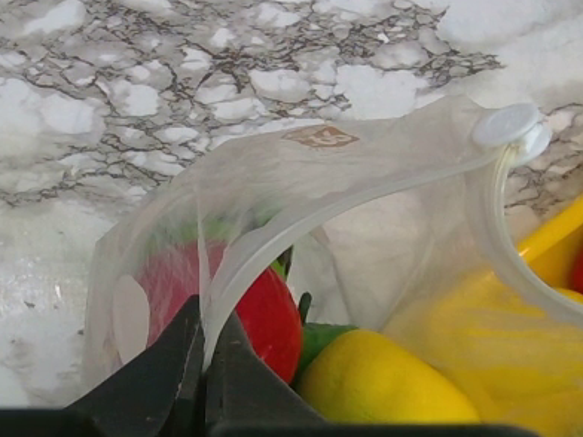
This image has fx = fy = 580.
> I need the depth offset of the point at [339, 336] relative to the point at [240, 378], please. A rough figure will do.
About 15 cm.
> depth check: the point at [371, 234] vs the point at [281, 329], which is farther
The point at [371, 234].
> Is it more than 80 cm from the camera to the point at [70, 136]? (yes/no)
No.
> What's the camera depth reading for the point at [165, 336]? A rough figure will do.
About 11 cm.
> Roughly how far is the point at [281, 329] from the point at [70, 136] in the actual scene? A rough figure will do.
About 20 cm.
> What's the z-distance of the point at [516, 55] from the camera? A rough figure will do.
About 44 cm.
